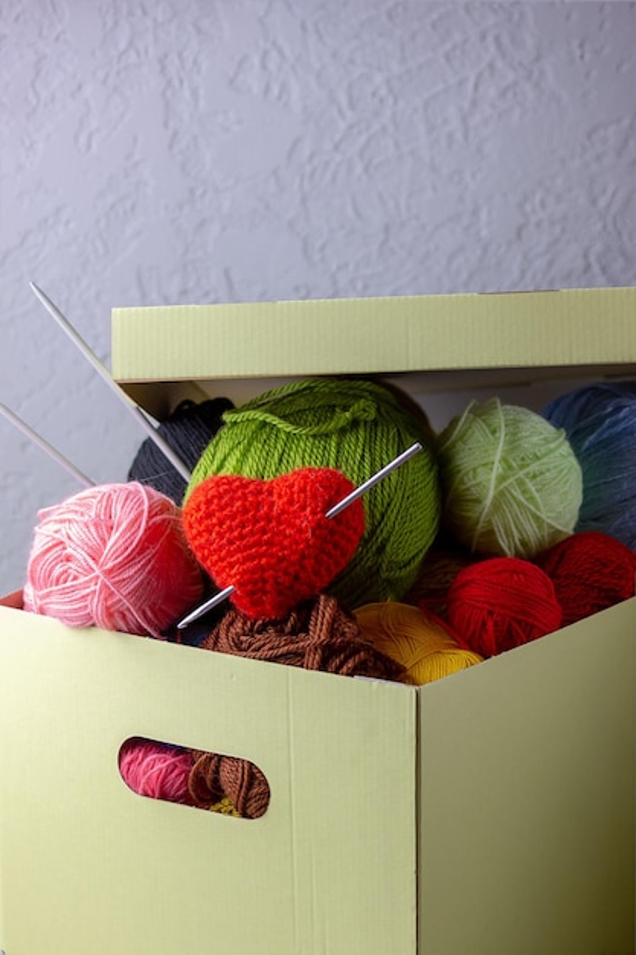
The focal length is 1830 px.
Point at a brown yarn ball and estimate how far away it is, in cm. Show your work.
Pixel: (305, 641)
Endpoints: (214, 627), (403, 668)
Size in pixels = √((403 − 214)² + (668 − 627)²) = 193 px
Physical size ≈ 10.8 cm
Distance = focal length × physical size ÷ size in pixels = 1830 × 10.8 ÷ 193 = 102.4 cm
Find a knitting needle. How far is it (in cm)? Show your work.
Pixel: (327, 514)
Endpoints: (177, 627), (418, 444)
Size in pixels = √((418 − 177)² + (627 − 444)²) = 303 px
Physical size ≈ 16.7 cm
Distance = focal length × physical size ÷ size in pixels = 1830 × 16.7 ÷ 303 = 100.9 cm
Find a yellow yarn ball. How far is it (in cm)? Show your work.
Pixel: (414, 641)
Endpoints: (357, 609), (465, 668)
Size in pixels = √((465 − 357)² + (668 − 609)²) = 123 px
Physical size ≈ 7.3 cm
Distance = focal length × physical size ÷ size in pixels = 1830 × 7.3 ÷ 123 = 108.6 cm
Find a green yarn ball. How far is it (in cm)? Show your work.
Pixel: (354, 452)
Endpoints: (260, 397), (430, 543)
Size in pixels = √((430 − 260)² + (543 − 397)²) = 224 px
Physical size ≈ 14.0 cm
Distance = focal length × physical size ÷ size in pixels = 1830 × 14.0 ÷ 224 = 114.4 cm
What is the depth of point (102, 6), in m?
1.46
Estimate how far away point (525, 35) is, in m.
1.40
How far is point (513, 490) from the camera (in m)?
1.17
